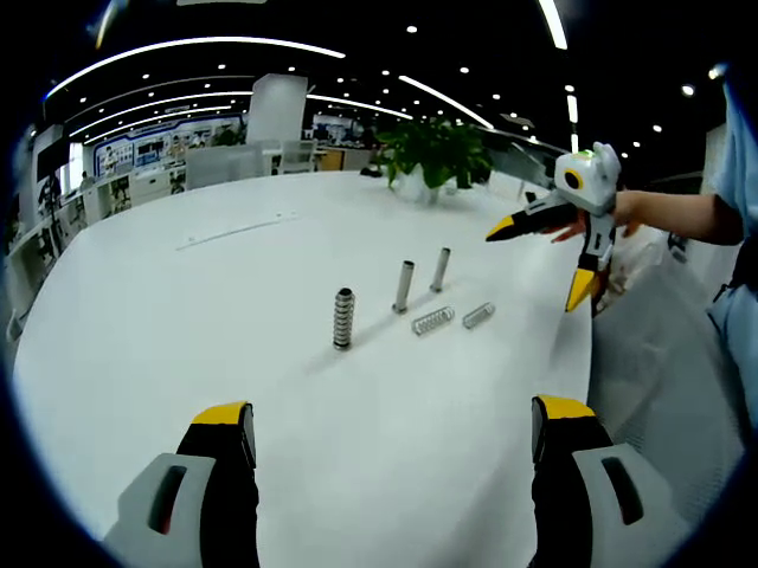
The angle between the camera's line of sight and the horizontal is 32°.
